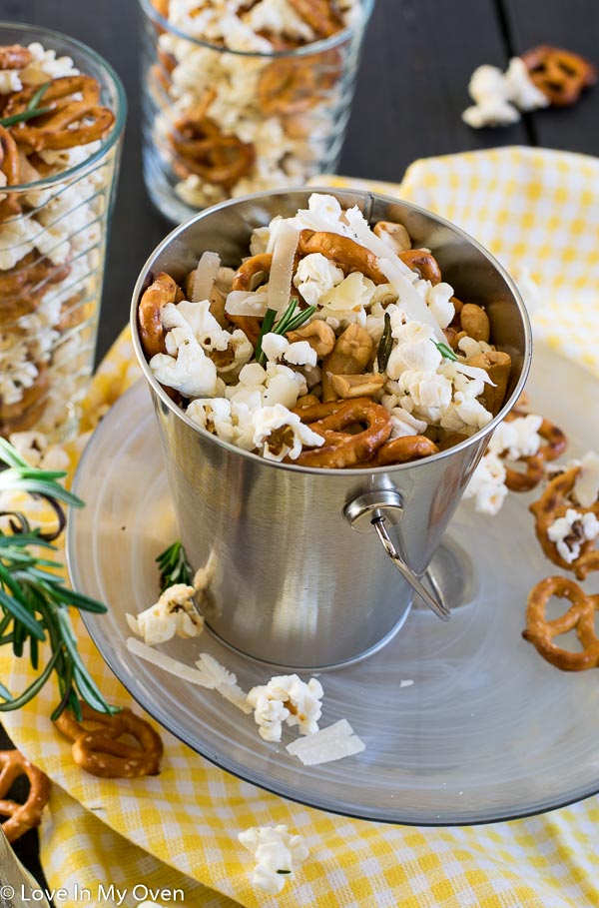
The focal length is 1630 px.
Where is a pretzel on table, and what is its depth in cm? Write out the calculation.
Pixel: (108, 744)
Opposite edges: (55, 722), (159, 760)
Size in the image = sqrt((159 - 55)^2 + (760 - 722)^2) = 111 px
Physical size ≈ 4.2 cm
Distance = focal length * physical size / size in the image = 1630 * 4.2 / 111 = 61.7 cm
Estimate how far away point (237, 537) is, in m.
0.591
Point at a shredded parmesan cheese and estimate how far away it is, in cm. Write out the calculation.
Pixel: (283, 266)
Opposite edges: (277, 312), (288, 222)
Size in the image = sqrt((288 - 277)^2 + (312 - 222)^2) = 91 px
Physical size ≈ 3.3 cm
Distance = focal length * physical size / size in the image = 1630 * 3.3 / 91 = 59.1 cm
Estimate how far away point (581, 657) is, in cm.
64.7
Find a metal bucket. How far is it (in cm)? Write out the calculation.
Pixel: (318, 516)
Opposite edges: (291, 664), (362, 193)
Size in the image = sqrt((362 - 291)^2 + (664 - 193)^2) = 476 px
Physical size ≈ 17.5 cm
Distance = focal length * physical size / size in the image = 1630 * 17.5 / 476 = 59.9 cm
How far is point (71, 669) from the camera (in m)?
0.593
